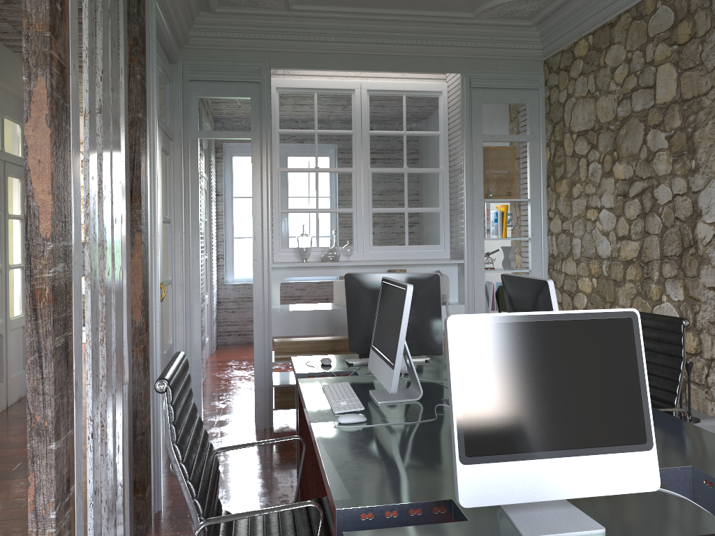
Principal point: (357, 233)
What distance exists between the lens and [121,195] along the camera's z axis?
8.99 ft

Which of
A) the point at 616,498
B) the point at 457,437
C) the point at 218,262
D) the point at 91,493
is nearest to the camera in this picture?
the point at 457,437

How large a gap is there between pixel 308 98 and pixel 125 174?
8.10ft

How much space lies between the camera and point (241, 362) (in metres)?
6.96

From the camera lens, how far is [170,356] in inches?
160

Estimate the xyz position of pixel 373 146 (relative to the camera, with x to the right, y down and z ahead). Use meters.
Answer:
(0.13, -0.72, 5.07)

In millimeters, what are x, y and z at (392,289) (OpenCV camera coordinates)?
(143, 234, 2563)

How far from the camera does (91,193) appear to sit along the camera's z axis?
218 centimetres

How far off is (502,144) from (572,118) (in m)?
1.36

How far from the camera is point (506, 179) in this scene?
502 centimetres

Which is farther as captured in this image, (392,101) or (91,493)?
(392,101)

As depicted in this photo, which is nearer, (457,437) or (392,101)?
(457,437)

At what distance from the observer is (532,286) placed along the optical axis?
257cm

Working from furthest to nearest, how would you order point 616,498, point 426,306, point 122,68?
point 426,306 > point 122,68 > point 616,498

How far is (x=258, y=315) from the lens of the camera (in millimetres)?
4548

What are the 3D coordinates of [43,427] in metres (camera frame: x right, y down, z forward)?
(-0.82, 0.50, 1.61)

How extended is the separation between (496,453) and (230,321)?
23.5 feet

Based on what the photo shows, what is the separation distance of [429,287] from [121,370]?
4.71 feet

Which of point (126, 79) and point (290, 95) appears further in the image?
point (290, 95)

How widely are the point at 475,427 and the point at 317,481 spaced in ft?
5.68

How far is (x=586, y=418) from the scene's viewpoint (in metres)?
1.42

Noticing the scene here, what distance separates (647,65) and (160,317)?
3.25 m

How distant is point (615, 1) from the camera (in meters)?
3.86
